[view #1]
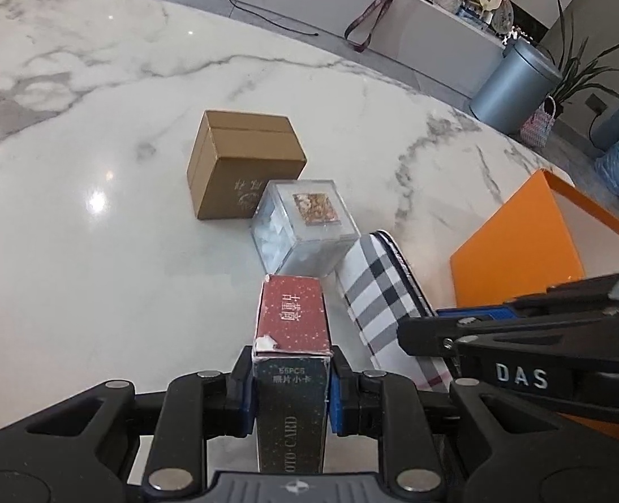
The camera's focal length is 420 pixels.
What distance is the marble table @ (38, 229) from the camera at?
In this image, the depth of the marble table @ (38, 229) is roughly 22 centimeters.

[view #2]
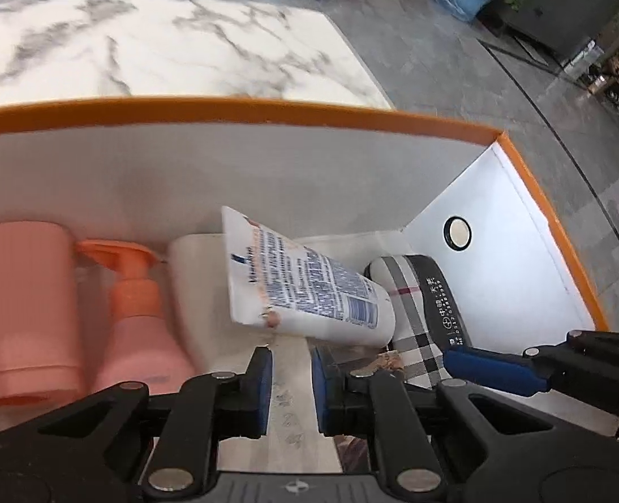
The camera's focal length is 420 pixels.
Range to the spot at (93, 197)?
The camera's distance to the spot at (93, 197) comes out to 16 centimeters.

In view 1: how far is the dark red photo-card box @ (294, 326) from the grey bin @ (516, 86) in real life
Between the grey bin @ (516, 86) and the dark red photo-card box @ (294, 326), the distance is 176 centimeters.

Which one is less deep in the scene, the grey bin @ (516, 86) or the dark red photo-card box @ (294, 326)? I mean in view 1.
For the grey bin @ (516, 86) versus the dark red photo-card box @ (294, 326), closer to the camera is the dark red photo-card box.

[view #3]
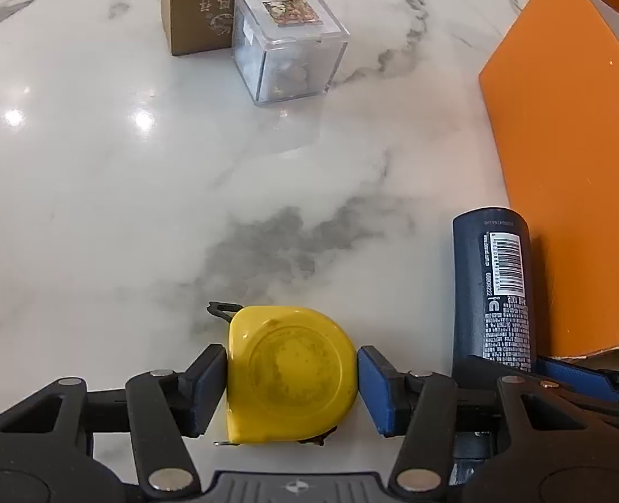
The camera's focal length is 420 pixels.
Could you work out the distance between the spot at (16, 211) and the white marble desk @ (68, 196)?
A straight line from the spot at (16, 211) to the white marble desk @ (68, 196) would be 3 centimeters long.

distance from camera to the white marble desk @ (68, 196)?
The distance between the lens and the white marble desk @ (68, 196) is 18 centimeters.

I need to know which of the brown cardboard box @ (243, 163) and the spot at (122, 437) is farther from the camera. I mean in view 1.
Out of the brown cardboard box @ (243, 163) and the spot at (122, 437), the one further from the camera is the brown cardboard box @ (243, 163).

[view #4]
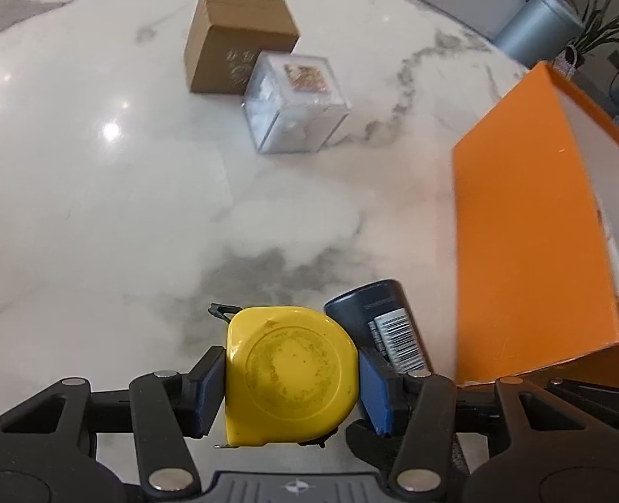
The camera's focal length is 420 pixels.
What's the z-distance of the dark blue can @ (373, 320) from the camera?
From where the picture was taken, the dark blue can @ (373, 320) is about 18 centimeters away.

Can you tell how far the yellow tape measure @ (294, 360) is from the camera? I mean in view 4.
Looking through the camera, the yellow tape measure @ (294, 360) is about 14 centimeters away.

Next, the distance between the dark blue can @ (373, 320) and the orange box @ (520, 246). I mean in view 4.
The dark blue can @ (373, 320) and the orange box @ (520, 246) are 12 centimeters apart.

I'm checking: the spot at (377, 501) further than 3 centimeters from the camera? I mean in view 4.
yes

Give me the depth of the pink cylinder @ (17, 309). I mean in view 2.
The camera depth at the pink cylinder @ (17, 309) is 13 centimeters.

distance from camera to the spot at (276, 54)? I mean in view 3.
The estimated depth of the spot at (276, 54) from the camera is 19 centimeters.

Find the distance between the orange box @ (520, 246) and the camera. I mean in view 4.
The range from the camera to the orange box @ (520, 246) is 23 centimeters.

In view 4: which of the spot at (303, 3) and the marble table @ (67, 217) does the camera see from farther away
Checking the spot at (303, 3) against the marble table @ (67, 217), the farther from the camera turns out to be the spot at (303, 3).

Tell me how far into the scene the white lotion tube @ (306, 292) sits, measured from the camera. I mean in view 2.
By my estimate, the white lotion tube @ (306, 292) is 19 centimeters from the camera.

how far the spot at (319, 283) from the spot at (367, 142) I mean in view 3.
The distance of the spot at (319, 283) from the spot at (367, 142) is about 9 centimeters.

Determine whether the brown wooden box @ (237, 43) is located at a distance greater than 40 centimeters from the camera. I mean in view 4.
no

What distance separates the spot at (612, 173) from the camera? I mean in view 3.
The image puts the spot at (612, 173) at a depth of 15 centimeters.

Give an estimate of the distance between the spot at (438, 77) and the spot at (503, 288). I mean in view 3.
distance from the spot at (438, 77) to the spot at (503, 288) is roughly 17 centimeters

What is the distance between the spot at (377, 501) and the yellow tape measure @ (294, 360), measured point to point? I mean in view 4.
The real-world distance between the spot at (377, 501) and the yellow tape measure @ (294, 360) is approximately 9 centimeters.

